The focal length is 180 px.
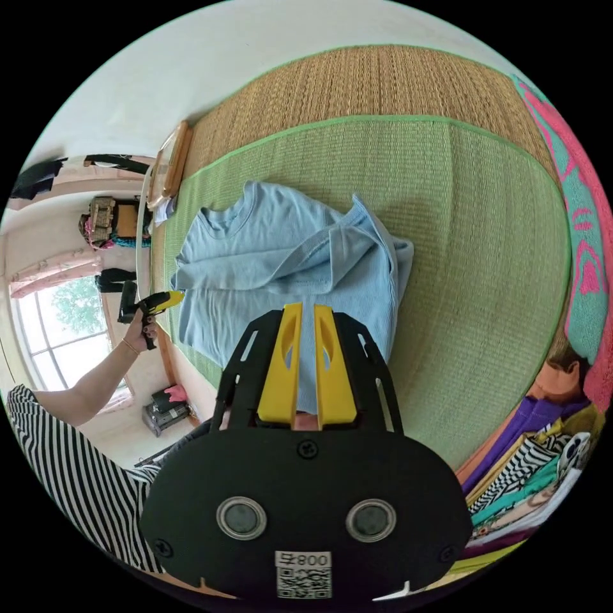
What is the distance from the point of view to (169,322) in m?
0.77

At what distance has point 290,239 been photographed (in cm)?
30.6

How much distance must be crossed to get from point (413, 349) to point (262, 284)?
286 mm

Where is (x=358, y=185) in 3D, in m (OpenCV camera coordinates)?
(0.082, -0.194, 0.229)

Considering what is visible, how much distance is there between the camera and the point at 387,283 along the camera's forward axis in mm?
211

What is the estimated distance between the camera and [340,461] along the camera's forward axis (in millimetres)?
42

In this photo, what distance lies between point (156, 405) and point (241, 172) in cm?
403.3

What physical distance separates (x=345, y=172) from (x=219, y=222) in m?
0.34

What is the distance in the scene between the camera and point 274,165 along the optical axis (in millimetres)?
295

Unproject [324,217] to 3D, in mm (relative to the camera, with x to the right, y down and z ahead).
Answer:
(30, -147, 257)

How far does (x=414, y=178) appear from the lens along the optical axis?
182 mm

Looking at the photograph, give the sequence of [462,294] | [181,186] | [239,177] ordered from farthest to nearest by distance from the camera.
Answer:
1. [181,186]
2. [239,177]
3. [462,294]

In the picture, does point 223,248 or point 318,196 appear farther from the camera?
point 223,248

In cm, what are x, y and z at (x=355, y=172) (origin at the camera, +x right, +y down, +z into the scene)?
(7.8, -21.8, 22.4)

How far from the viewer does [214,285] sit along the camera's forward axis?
442 mm

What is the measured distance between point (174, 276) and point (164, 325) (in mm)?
461

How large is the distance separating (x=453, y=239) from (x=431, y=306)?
0.10 metres

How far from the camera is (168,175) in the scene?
464mm

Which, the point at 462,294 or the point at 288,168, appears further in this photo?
the point at 288,168

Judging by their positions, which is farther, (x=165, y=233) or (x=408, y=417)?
(x=165, y=233)

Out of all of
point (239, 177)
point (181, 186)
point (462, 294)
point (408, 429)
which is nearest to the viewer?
point (462, 294)

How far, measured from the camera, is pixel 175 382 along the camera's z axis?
310.8 centimetres

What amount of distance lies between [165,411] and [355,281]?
416.7cm
